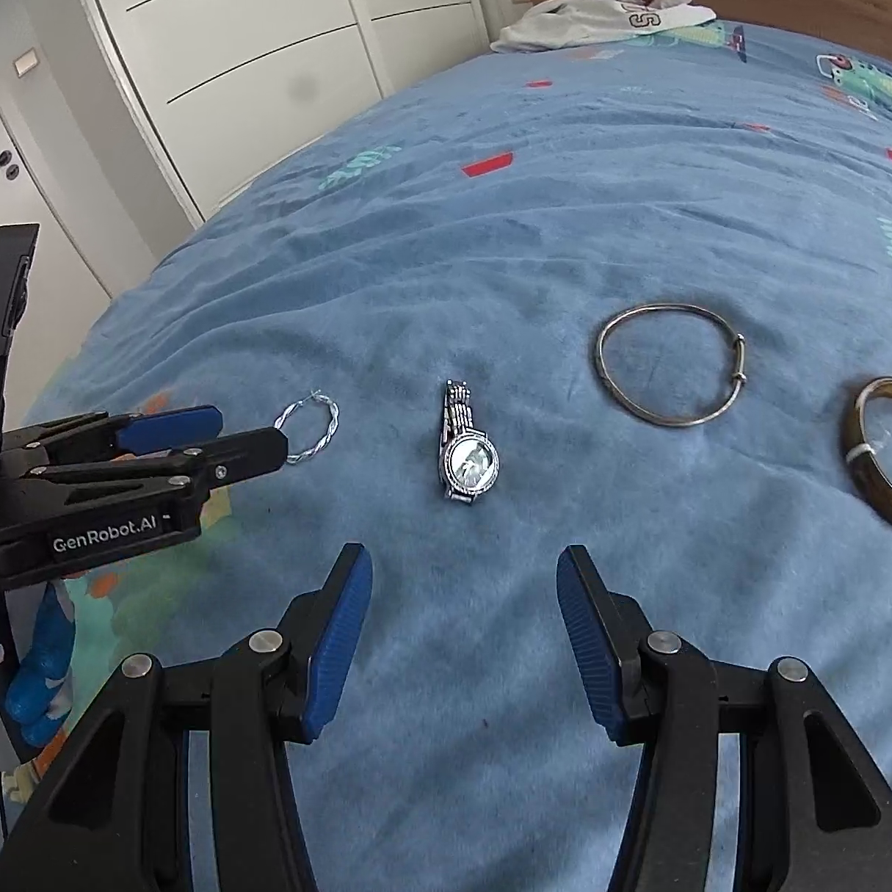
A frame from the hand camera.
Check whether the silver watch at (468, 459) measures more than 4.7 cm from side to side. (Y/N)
N.
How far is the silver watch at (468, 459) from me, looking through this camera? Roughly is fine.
Somewhere near 18 cm.
